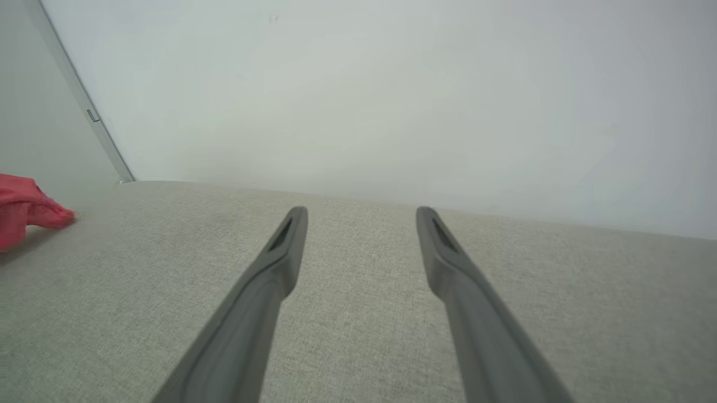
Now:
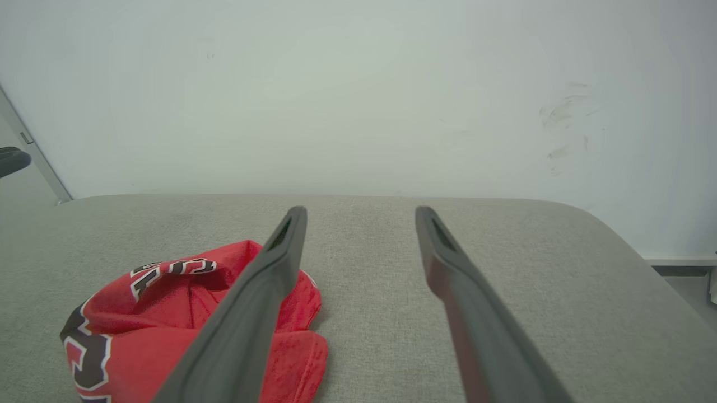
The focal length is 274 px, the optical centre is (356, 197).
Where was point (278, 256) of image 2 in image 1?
on the gripper
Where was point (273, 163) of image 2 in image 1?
[335, 157]
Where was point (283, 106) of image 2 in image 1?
[355, 86]
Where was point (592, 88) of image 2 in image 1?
out of view
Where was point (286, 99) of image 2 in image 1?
[359, 78]
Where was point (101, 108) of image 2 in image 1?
[159, 86]
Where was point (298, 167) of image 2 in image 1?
[365, 163]
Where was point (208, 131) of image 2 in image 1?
[266, 116]
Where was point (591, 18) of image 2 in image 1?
out of view
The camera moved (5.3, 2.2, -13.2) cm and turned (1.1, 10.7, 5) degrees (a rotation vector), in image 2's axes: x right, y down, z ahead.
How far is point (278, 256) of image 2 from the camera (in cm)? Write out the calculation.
Same point in image 1: it moves with the camera, so can't triangulate
Depth ≈ 8.1 cm
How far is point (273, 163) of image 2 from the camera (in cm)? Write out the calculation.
Same point in image 1: (335, 157)
Lens distortion: small
Without the rotation = (335, 157) rotated by (-1.1, -10.7, -5) degrees = (279, 165)
Disparity in x = 279 - 273 = 6 px, too small to triangulate
Depth ≈ 69.1 cm
